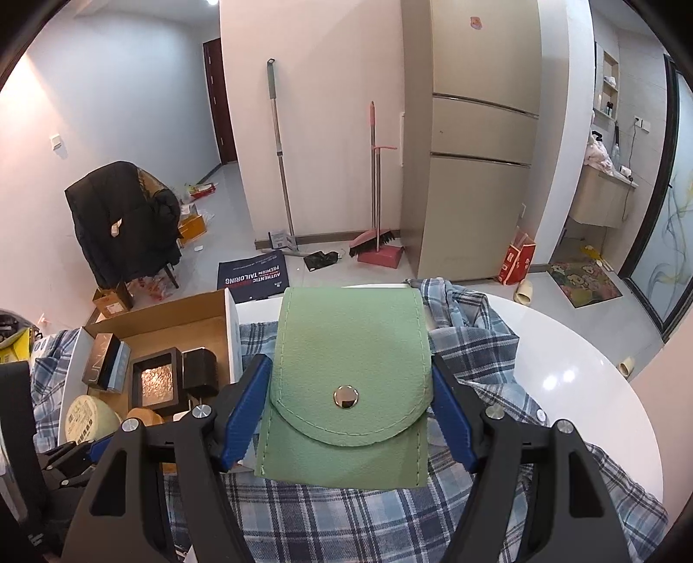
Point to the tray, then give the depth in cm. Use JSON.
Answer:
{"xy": [173, 320], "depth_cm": 26.5}

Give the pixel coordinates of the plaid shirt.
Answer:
[389,520]

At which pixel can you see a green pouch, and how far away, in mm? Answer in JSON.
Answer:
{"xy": [346, 346], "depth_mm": 115}

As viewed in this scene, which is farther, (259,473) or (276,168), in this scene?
(276,168)

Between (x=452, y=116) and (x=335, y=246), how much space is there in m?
1.06

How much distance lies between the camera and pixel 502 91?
683 mm

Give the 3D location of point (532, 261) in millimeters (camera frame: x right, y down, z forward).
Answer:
(1191, -176, 1381)

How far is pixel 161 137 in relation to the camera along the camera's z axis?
1987mm

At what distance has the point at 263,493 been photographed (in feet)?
0.52

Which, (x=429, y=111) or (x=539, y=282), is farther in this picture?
(x=539, y=282)

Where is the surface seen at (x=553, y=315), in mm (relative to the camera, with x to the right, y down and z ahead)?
(1192, 154, 1180)

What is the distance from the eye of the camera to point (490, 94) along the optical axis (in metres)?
0.70

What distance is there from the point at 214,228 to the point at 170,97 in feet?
6.29

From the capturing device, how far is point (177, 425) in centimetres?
6.1

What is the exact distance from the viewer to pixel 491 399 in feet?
0.58

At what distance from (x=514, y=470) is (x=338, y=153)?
150.5 centimetres

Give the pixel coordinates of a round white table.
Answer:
(577, 371)

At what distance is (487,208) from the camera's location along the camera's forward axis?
1.06m

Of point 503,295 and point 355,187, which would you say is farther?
point 355,187

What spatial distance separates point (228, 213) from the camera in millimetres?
2206

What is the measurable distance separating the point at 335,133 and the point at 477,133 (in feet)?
2.44
